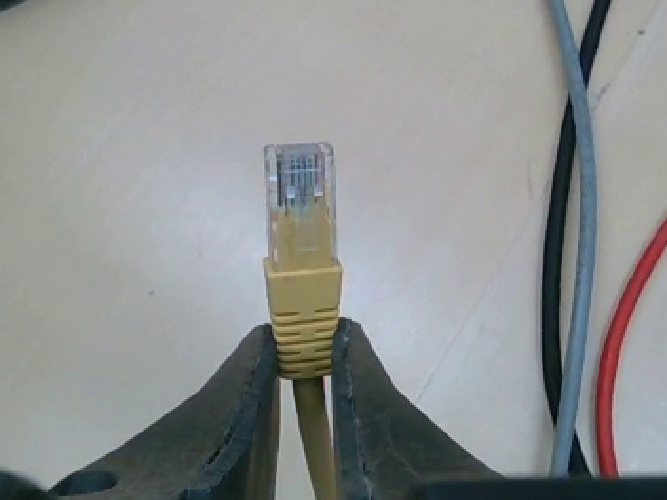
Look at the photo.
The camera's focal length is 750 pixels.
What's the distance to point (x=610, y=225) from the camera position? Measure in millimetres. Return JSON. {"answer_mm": 288}
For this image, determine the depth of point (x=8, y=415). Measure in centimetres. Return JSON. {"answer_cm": 29.5}
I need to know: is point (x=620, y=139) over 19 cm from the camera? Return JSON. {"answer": true}
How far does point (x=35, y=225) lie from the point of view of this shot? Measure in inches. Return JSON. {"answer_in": 12.5}
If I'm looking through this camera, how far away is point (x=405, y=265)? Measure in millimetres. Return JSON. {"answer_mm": 293}
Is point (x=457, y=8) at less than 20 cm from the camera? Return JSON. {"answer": false}
